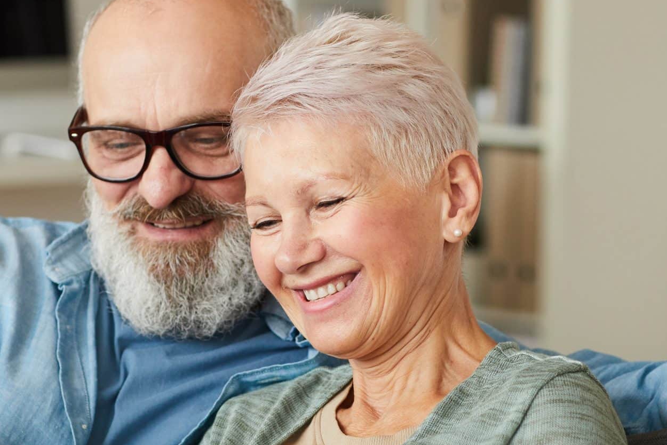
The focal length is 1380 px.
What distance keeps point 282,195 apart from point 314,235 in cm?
5

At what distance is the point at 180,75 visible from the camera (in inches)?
62.0

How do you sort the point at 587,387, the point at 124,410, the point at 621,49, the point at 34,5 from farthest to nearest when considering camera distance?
the point at 34,5 → the point at 621,49 → the point at 124,410 → the point at 587,387

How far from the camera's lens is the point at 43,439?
4.94ft

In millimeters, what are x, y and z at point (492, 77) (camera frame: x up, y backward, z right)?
(374, -3595, 411)

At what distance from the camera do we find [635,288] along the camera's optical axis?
3166 millimetres

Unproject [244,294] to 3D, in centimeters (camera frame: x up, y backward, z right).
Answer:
(-8, -161, -10)

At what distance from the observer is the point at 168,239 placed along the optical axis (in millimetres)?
1612

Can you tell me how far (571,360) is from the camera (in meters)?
1.23

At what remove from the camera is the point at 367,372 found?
131 cm

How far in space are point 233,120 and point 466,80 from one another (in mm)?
2357

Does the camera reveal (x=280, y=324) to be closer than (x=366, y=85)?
No

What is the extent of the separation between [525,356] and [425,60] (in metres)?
0.28

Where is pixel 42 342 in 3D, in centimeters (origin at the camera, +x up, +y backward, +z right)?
(-14, -156, -33)

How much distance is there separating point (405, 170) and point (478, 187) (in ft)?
0.27

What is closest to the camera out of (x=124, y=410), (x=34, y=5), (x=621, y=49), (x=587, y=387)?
(x=587, y=387)

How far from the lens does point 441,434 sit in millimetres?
1172

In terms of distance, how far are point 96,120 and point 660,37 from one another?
1824 mm

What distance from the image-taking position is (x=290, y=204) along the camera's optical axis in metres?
1.23

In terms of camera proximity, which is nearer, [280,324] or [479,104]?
[280,324]

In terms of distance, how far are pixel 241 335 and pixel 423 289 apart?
436 millimetres

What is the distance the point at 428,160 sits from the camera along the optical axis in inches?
48.8
